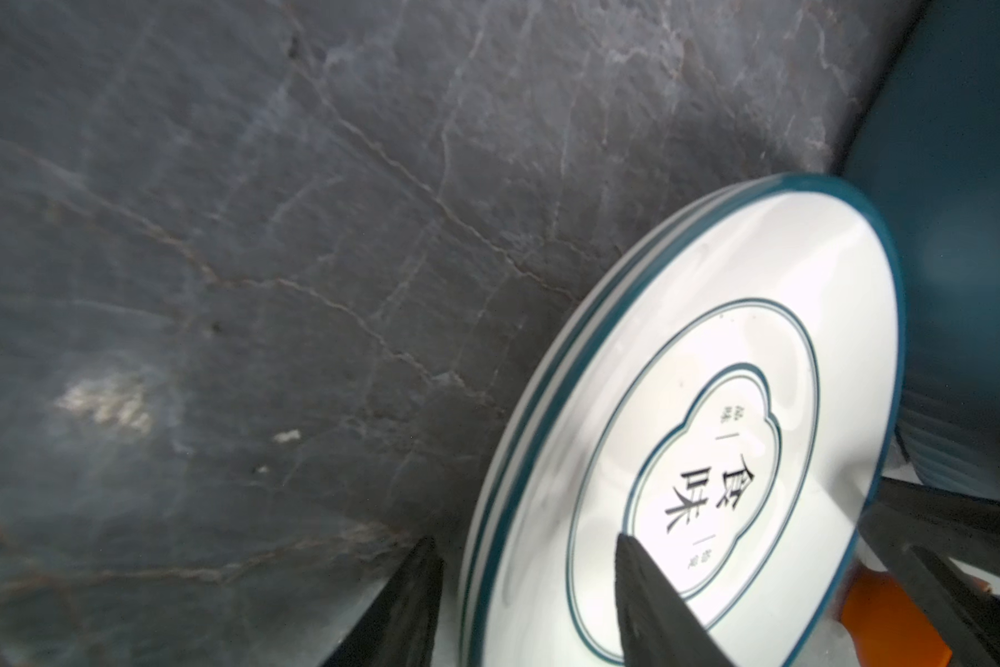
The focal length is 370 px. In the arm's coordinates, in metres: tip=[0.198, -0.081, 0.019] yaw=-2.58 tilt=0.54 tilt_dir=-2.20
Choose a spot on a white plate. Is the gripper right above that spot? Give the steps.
White plate: pixel (701, 420)
Where the gripper would land: (526, 553)
Offset right in the picture ~ 0.066 m
Offset up in the picture ~ 0.018 m
Picture right, in the arm's axes = (cos(yaw), sin(yaw)) = (cos(-2.58), sin(-2.58)) = (-0.846, -0.533)
Picture up, in the arm's axes = (-sin(yaw), cos(yaw)) = (0.533, -0.846)
Move = offset right * picture right + offset up * picture up = 0.066 * (-0.846, -0.533) + 0.018 * (0.533, -0.846) = (-0.046, -0.050) m
New position = tip + move = (0.198, -0.081) + (-0.046, -0.050) = (0.152, -0.131) m
Length of the move = sqrt((-0.046)**2 + (-0.050)**2) = 0.068 m
Lined up (within 0.02 m)? 0.068 >= 0.02, so no
